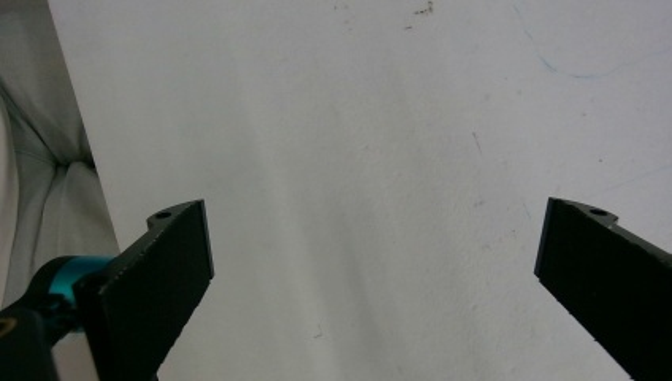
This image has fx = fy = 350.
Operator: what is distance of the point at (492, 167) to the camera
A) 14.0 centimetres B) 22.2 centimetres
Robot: B)
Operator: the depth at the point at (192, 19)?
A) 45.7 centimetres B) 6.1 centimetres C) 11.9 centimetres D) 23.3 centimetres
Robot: D)
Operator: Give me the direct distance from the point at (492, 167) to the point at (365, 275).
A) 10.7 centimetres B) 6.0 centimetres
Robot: A)
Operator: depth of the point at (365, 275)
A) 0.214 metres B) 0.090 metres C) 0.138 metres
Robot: A)
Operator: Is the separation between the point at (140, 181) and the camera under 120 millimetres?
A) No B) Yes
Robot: A)
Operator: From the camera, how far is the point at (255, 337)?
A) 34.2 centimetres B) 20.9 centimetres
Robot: B)
